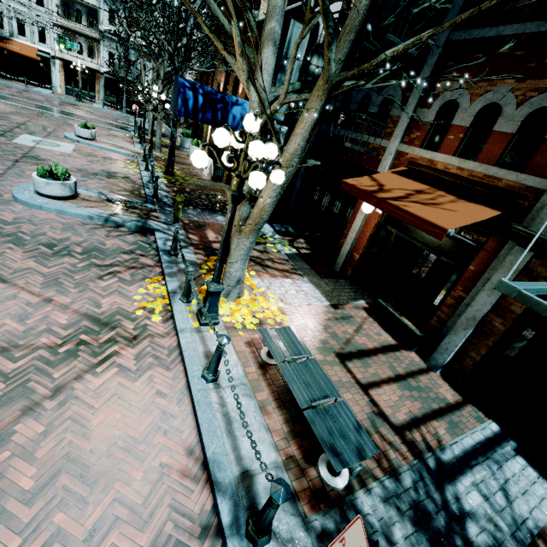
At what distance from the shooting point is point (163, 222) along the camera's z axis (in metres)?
8.84

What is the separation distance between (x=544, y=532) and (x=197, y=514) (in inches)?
186

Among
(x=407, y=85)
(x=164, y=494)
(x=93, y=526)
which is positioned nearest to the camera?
(x=93, y=526)

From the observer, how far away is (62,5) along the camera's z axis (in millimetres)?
27594

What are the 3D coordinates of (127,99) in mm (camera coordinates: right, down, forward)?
(-17816, -21264, 33438)

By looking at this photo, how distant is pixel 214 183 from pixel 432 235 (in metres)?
12.9

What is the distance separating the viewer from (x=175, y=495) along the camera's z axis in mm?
3047

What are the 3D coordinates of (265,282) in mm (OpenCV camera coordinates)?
(-220, 244, 7422)

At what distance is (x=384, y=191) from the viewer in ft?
20.3

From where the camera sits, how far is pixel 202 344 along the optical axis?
4.86 metres

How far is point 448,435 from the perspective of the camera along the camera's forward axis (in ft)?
15.6

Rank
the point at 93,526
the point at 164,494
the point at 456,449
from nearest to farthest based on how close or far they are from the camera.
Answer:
the point at 93,526, the point at 164,494, the point at 456,449

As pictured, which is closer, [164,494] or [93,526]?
[93,526]

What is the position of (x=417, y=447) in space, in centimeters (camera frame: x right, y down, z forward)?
(229, 277, 435)

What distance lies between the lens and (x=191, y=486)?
3154mm

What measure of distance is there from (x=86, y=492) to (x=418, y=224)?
6136 millimetres

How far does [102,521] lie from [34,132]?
60.3ft

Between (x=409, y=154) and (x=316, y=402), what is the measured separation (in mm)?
7004

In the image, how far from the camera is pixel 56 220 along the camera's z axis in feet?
24.1

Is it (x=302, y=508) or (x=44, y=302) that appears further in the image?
(x=44, y=302)

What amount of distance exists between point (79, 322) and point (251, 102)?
483 centimetres

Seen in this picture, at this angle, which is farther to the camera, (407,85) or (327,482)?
(407,85)

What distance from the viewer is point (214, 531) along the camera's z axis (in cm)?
288
